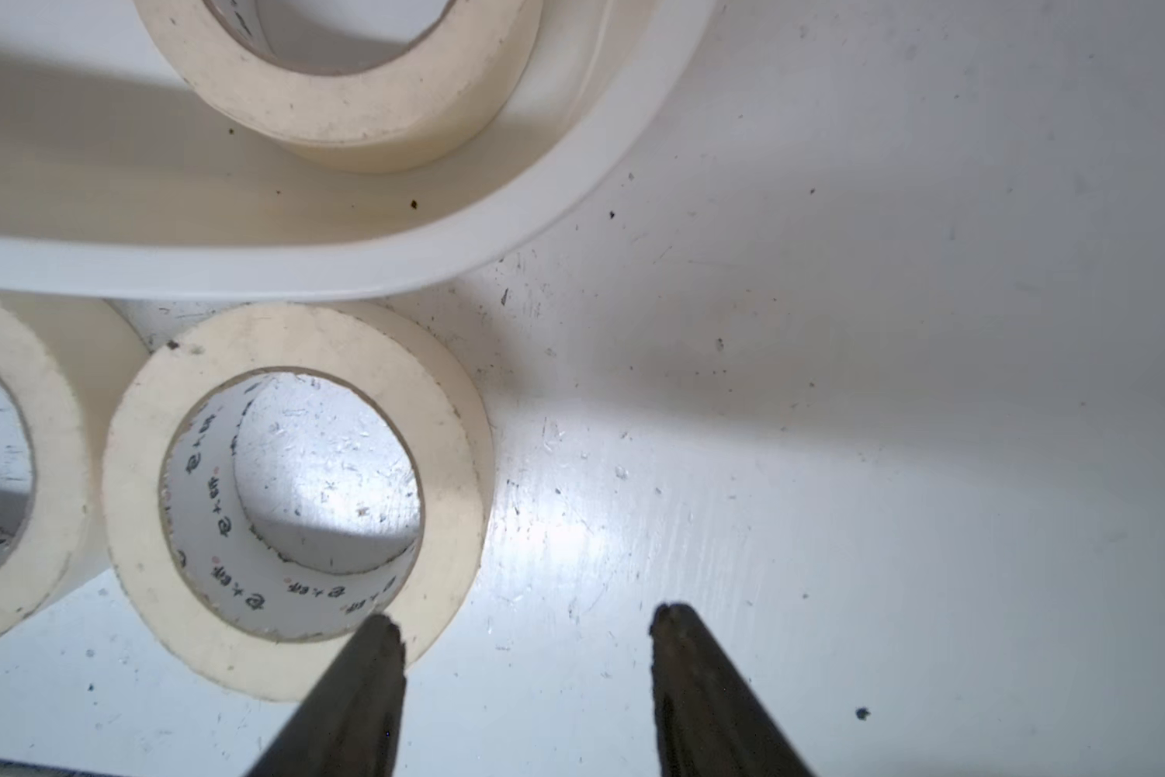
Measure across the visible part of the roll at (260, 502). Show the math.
Real size: about 11.7 cm
Edges: (105, 502), (490, 502)
Size in the image = 490 - 105 = 385 px
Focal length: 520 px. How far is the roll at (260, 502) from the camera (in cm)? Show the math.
Depth = focal length * real size / size in the image = 520 * 11.7 / 385 = 15.8 cm
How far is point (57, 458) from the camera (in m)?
0.157
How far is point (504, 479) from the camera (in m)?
0.192
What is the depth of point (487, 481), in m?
0.171
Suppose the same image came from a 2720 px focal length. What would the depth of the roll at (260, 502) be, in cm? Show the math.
Depth = focal length * real size / size in the image = 2720 * 11.7 / 385 = 82.7 cm
